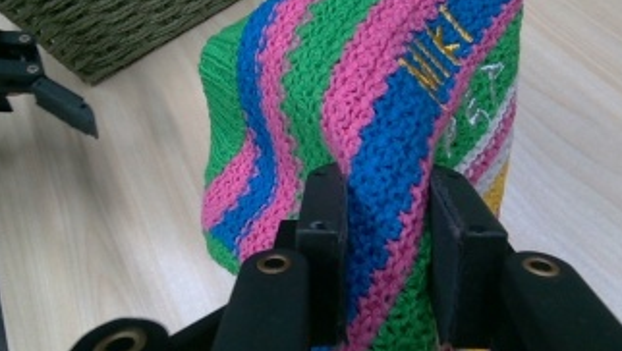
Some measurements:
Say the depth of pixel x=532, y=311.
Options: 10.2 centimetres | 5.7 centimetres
5.7 centimetres
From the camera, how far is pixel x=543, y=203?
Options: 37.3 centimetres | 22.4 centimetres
22.4 centimetres
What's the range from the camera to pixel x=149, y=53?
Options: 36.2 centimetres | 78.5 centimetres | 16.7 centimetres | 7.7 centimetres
36.2 centimetres
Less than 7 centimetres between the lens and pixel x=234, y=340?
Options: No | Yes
Yes
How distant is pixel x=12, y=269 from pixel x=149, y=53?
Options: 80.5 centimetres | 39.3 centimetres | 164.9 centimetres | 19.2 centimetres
19.2 centimetres
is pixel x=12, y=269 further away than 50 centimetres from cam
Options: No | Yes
No
